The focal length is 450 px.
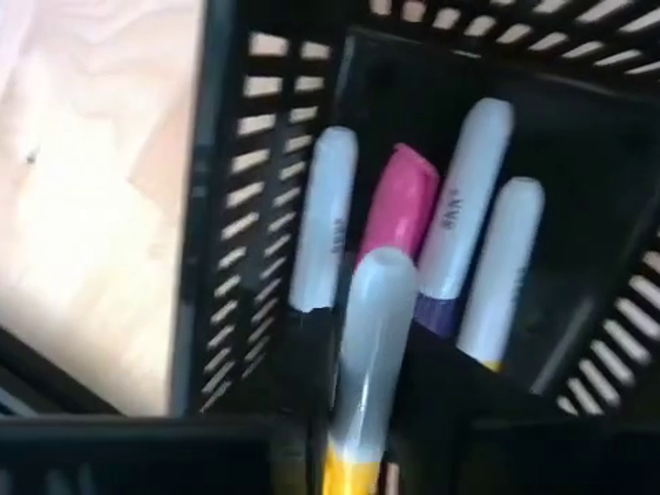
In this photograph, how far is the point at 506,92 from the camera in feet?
0.361

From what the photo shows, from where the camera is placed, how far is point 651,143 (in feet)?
0.357

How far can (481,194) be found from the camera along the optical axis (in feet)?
0.360

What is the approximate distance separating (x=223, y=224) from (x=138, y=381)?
4.50 inches

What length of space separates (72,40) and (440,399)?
0.134 meters

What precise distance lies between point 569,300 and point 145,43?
5.46 inches

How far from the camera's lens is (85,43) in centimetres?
12.3

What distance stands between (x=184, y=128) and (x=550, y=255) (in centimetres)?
10.9

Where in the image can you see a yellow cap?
[351,475]

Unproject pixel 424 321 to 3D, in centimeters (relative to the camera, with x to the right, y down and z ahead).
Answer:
(2.5, 2.0, 11.9)

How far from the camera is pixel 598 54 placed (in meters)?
0.090

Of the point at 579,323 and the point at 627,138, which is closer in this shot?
the point at 627,138

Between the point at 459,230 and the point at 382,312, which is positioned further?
the point at 459,230

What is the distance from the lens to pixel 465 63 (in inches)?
4.29

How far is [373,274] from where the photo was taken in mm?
76

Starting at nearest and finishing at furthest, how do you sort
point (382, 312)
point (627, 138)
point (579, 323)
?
point (382, 312) < point (627, 138) < point (579, 323)

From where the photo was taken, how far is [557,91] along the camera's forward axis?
0.354 ft

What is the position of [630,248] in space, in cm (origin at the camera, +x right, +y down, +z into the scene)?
(7.9, 0.0, 11.9)
